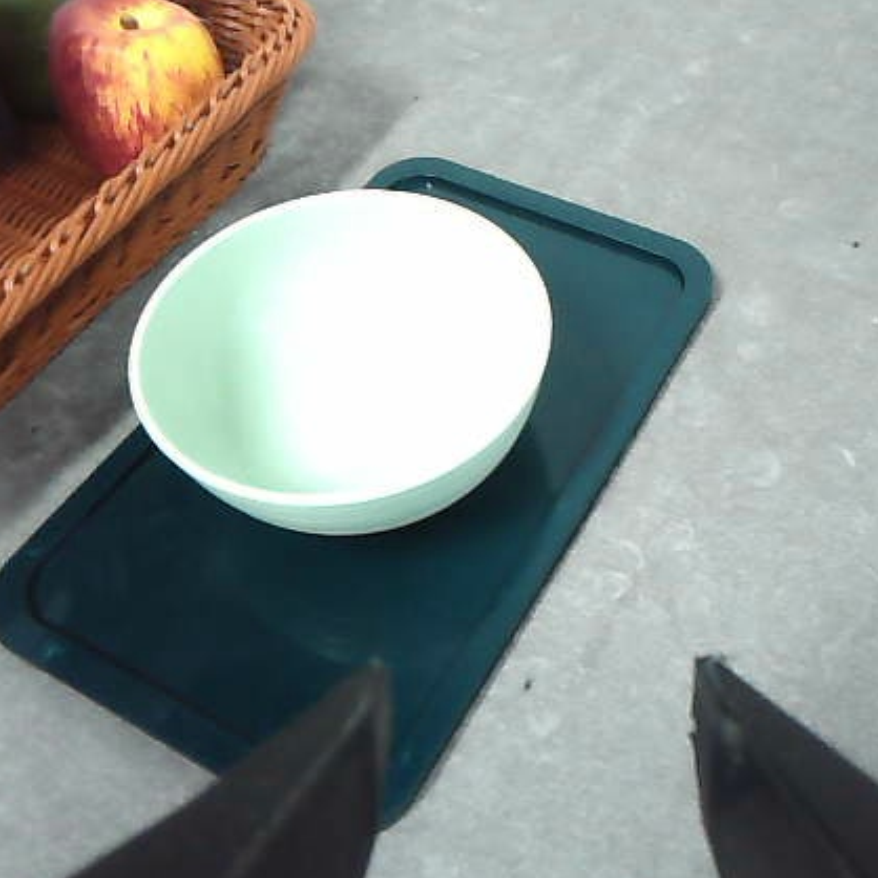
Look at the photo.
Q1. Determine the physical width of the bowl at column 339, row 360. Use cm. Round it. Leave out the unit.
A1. 13

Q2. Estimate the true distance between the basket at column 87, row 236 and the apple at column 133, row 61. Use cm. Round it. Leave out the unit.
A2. 8

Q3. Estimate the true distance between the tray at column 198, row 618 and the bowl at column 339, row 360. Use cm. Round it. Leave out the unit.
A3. 11

